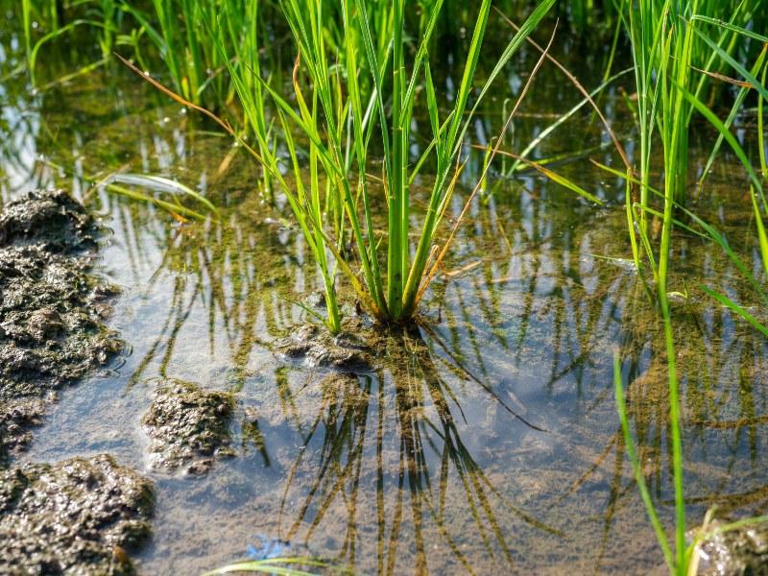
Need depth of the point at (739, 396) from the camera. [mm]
899 mm
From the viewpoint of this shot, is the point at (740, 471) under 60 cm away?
no
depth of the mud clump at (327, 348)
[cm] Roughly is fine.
96 cm
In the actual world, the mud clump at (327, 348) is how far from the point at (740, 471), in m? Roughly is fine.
0.32 m
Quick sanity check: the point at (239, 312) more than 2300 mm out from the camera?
no
